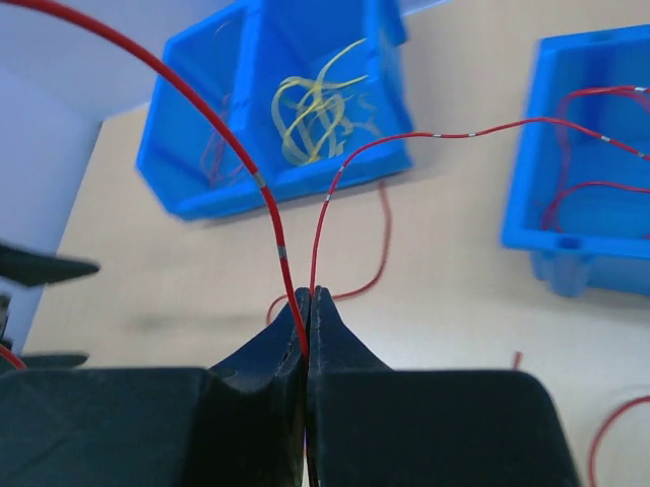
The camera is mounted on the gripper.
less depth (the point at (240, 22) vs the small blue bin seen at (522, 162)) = small blue bin seen at (522, 162)
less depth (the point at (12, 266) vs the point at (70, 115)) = point at (12, 266)
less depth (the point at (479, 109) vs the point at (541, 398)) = point at (541, 398)
